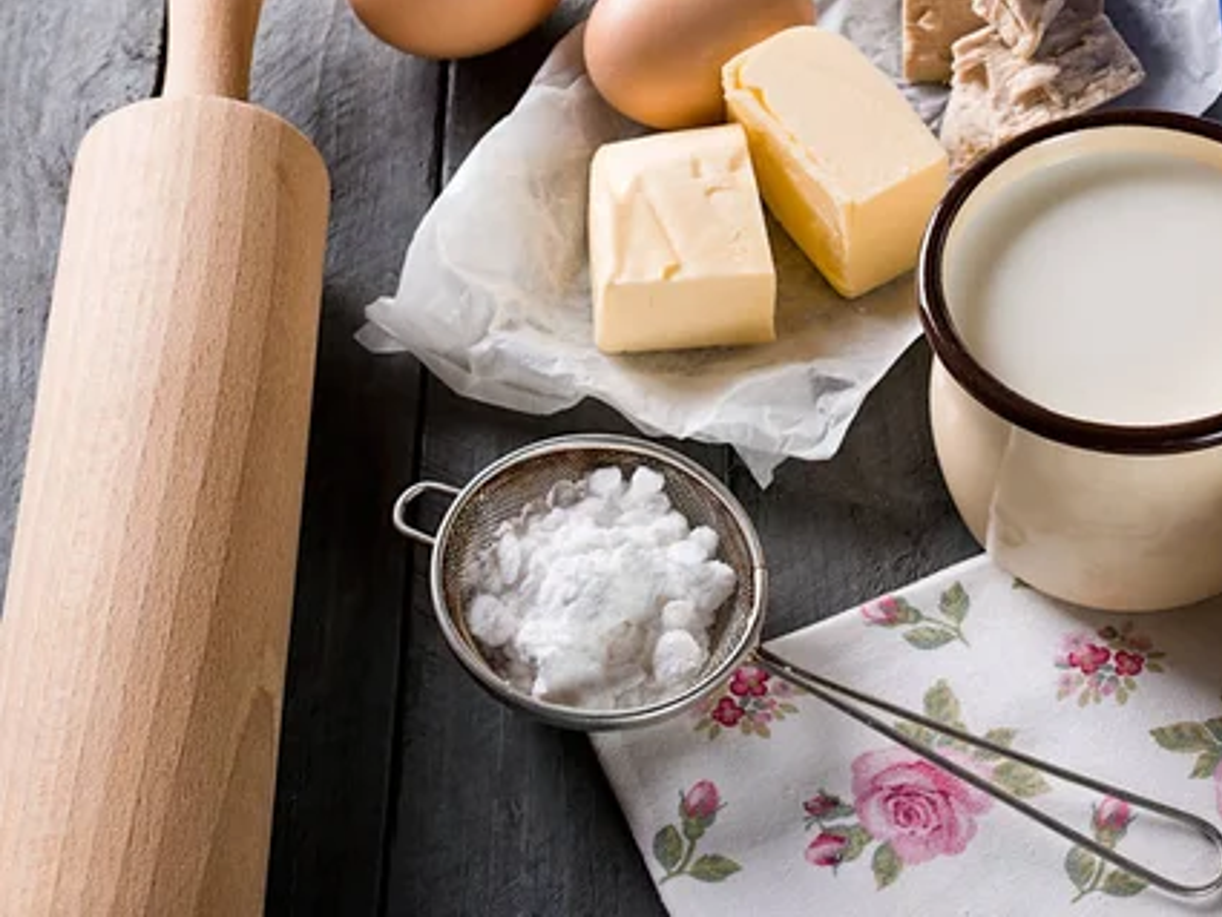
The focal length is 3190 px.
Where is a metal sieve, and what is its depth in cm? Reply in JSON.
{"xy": [728, 625], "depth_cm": 64.2}
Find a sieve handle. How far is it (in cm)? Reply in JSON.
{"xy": [1004, 797], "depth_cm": 62.0}
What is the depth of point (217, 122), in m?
0.682
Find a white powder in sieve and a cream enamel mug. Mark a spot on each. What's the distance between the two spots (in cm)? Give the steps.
White powder in sieve: pixel (599, 593), depth ≈ 62.7 cm
Cream enamel mug: pixel (1148, 355), depth ≈ 61.2 cm
Gap in the image plane ≈ 11.7 cm
Depth gap = 62.7 - 61.2 = 1.5 cm
Total distance = √(gap in the image plane² + depth gap²) = √(11.7² + 1.5²) = 11.8 cm
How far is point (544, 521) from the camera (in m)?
0.647
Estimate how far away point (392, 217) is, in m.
0.733
